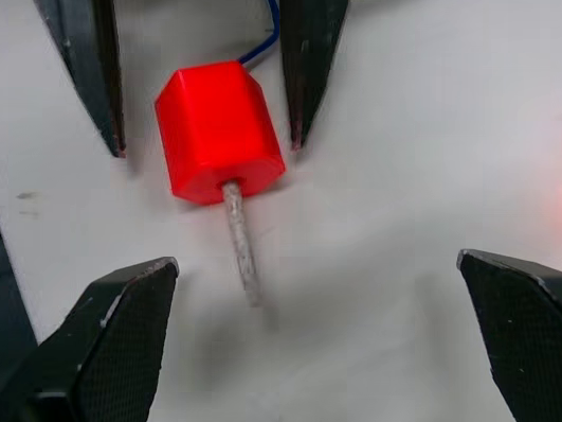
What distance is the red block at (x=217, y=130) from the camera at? Around 0.107 metres.
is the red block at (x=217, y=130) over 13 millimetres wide Yes
